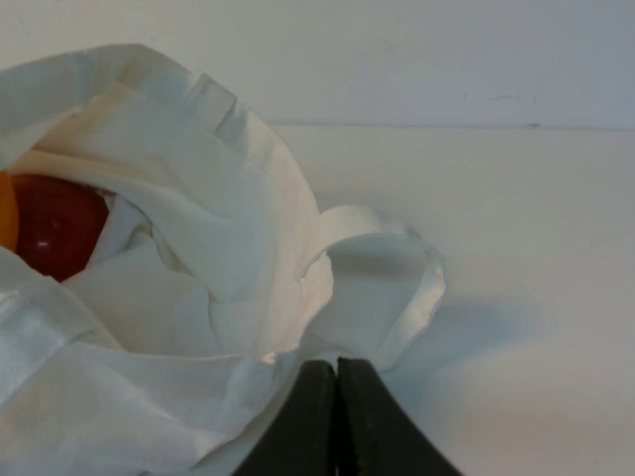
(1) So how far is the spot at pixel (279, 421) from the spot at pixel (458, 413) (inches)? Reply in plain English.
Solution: The distance from the spot at pixel (279, 421) to the spot at pixel (458, 413) is 9.1 inches.
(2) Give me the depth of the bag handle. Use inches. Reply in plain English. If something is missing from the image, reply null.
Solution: Looking through the camera, the bag handle is about 13.9 inches away.
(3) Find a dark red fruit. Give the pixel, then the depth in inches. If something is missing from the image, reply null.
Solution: (59, 225), 12.1 inches
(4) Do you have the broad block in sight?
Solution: no
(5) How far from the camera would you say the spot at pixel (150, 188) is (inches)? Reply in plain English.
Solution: Looking through the camera, the spot at pixel (150, 188) is about 13.4 inches away.
